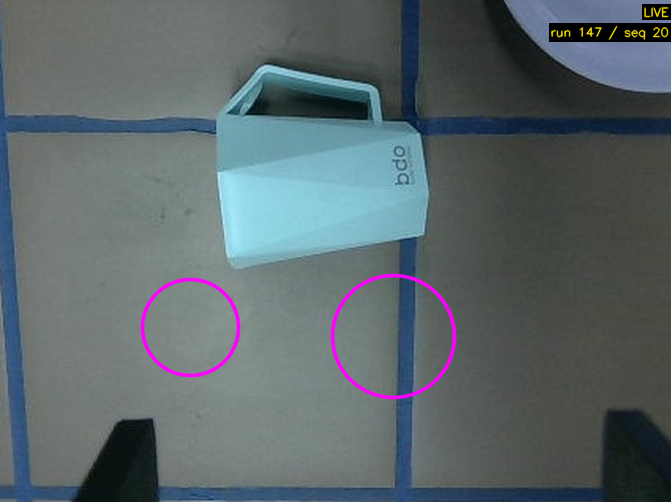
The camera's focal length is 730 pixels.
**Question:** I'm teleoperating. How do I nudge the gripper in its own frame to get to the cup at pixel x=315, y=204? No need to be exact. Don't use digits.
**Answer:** Two centimetres left, two centimetres up, twenty-one centimetres forward.

